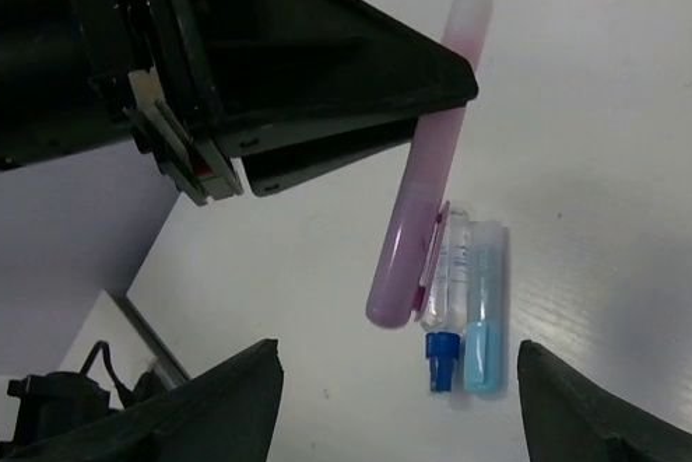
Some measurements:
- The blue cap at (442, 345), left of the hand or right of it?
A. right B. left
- A. right
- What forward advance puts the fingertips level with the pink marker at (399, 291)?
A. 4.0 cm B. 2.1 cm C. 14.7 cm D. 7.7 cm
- B. 2.1 cm
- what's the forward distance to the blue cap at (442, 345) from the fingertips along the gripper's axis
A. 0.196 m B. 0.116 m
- B. 0.116 m
